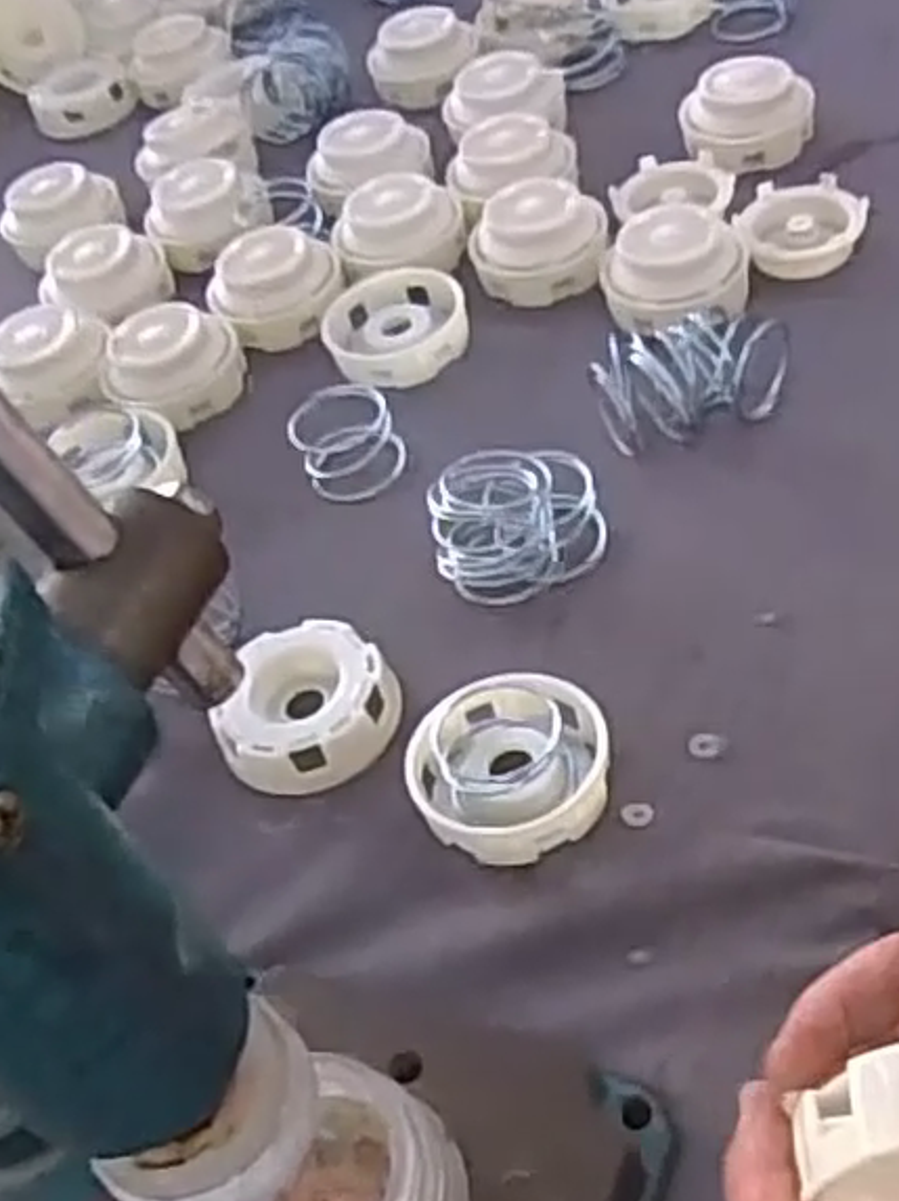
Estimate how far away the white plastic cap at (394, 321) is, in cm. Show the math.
Opposite edges: (319, 330), (470, 330)
Actual size ≈ 7.1 cm
Size in pixels = 470 − 319 = 151 px
Focal length ≈ 1330 px
Depth = focal length × actual size / size in pixels = 1330 × 7.1 / 151 = 62.5 cm
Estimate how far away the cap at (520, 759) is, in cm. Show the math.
Opposite edges: (404, 770), (610, 770)
Actual size ≈ 6.9 cm
Size in pixels = 610 − 404 = 206 px
Depth = focal length × actual size / size in pixels = 1330 × 6.9 / 206 = 44.5 cm
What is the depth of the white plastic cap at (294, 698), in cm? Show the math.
Opposite edges: (210, 712), (403, 712)
Actual size ≈ 6.9 cm
Size in pixels = 403 − 210 = 193 px
Depth = focal length × actual size / size in pixels = 1330 × 6.9 / 193 = 47.5 cm
